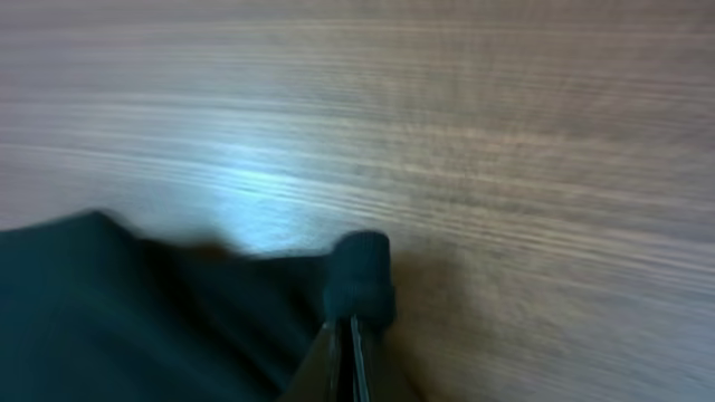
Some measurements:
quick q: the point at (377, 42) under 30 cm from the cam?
Yes.

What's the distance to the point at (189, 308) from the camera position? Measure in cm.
15.3 cm or so.

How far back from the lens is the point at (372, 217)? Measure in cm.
Roughly 13.4 cm.

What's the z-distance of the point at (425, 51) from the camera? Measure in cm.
Around 13.7 cm.

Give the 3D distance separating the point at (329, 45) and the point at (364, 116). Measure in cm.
They're about 3.7 cm apart.

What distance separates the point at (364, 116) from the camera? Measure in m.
0.141 m or so.

